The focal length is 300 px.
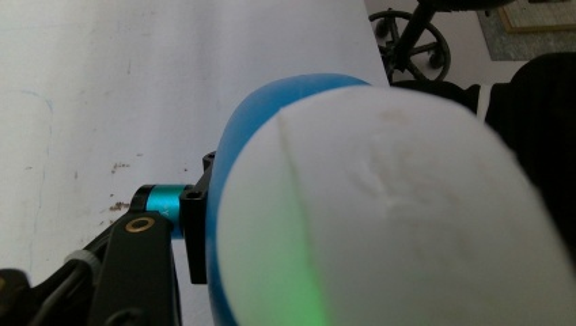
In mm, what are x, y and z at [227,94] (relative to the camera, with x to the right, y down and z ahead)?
(-55, -62, 266)

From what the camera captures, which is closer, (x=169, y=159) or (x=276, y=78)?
(x=169, y=159)

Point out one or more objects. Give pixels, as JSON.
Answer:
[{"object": "bottle", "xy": [381, 204]}]

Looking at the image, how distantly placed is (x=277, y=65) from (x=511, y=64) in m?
1.171

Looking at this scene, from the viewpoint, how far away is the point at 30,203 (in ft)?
0.747

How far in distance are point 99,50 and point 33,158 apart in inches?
4.46

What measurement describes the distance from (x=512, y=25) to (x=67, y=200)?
1.461 meters

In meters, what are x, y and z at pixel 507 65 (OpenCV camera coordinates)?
(0.796, -0.353, 1.062)

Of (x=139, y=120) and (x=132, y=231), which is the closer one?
(x=132, y=231)

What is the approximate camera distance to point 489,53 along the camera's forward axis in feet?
3.531

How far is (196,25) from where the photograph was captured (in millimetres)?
291

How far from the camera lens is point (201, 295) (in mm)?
210

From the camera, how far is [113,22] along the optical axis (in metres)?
0.289

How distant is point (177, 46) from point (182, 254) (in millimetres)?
192

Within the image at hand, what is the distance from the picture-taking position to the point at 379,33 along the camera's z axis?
1.034 meters

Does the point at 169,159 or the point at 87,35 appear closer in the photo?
the point at 169,159

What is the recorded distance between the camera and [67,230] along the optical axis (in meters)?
0.222

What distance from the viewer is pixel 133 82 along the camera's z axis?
0.267 meters
